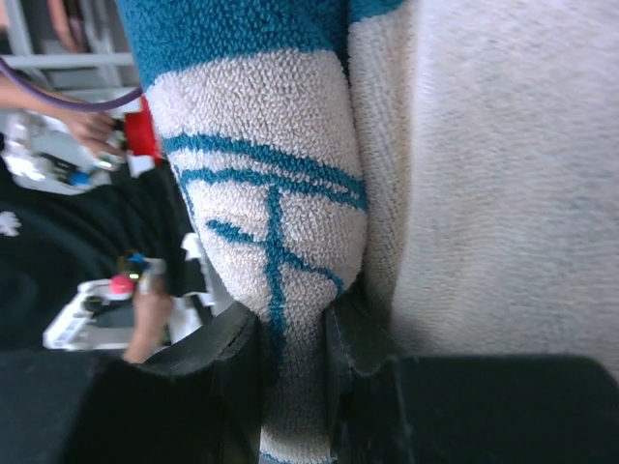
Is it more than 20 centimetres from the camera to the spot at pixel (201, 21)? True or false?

false

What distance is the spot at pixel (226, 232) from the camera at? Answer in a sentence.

I'd say 10.3 centimetres.

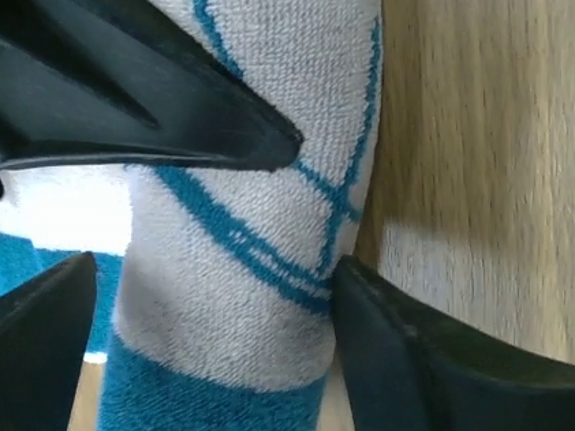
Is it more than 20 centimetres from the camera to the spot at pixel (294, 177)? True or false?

false

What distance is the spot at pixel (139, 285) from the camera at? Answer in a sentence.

I'd say 14.1 centimetres.

